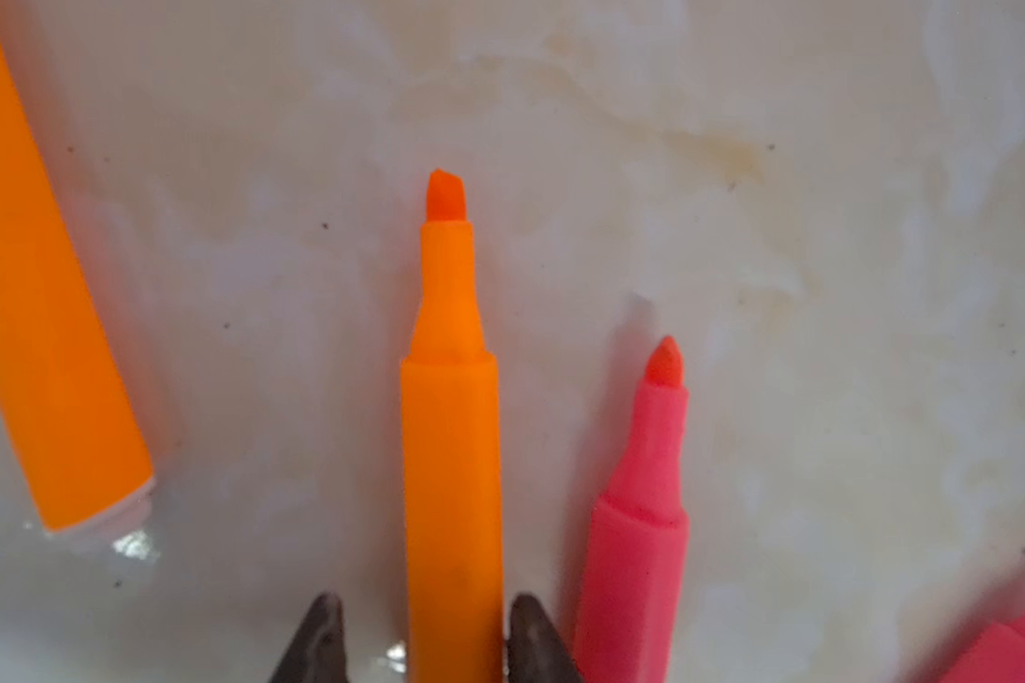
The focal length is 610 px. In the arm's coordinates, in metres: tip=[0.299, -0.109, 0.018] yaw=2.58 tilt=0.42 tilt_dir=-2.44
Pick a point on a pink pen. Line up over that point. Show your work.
Pink pen: at (635, 589)
Where the gripper would land: (415, 635)
Offset right in the image ≈ 0.035 m
Offset up in the image ≈ 0.005 m
Image right, in the arm's axes = (cos(yaw), sin(yaw)) = (cos(2.58), sin(2.58)) = (-0.846, 0.533)
Image up, in the arm's axes = (-sin(yaw), cos(yaw)) = (-0.533, -0.846)
Move = offset right × image right + offset up × image up = 0.035 × (-0.846, 0.533) + 0.005 × (-0.533, -0.846) = (-0.032, 0.014) m
Target = tip + move = (0.299, -0.109) + (-0.032, 0.014) = (0.267, -0.095) m
Distance to move = √((-0.032)² + 0.014²) = 0.035 m
Lined up to begin with (within 0.02 m)? 0.035 ≥ 0.02, so no
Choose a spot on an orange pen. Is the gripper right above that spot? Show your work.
Orange pen: at (450, 491)
Where the gripper would land: (415, 635)
Offset right in the image ≈ 0.004 m
Offset up in the image ≈ 0.024 m
Image right, in the arm's axes = (cos(yaw), sin(yaw)) = (cos(2.58), sin(2.58)) = (-0.846, 0.533)
Image up, in the arm's axes = (-sin(yaw), cos(yaw)) = (-0.533, -0.846)
Move = offset right × image right + offset up × image up = 0.004 × (-0.846, 0.533) + 0.024 × (-0.533, -0.846) = (-0.016, -0.018) m
Target = tip + move = (0.299, -0.109) + (-0.016, -0.018) = (0.283, -0.127) m
Distance to move = √((-0.016)² + (-0.018)²) = 0.024 m
Lined up (within 0.02 m)? 0.024 ≥ 0.02, so no
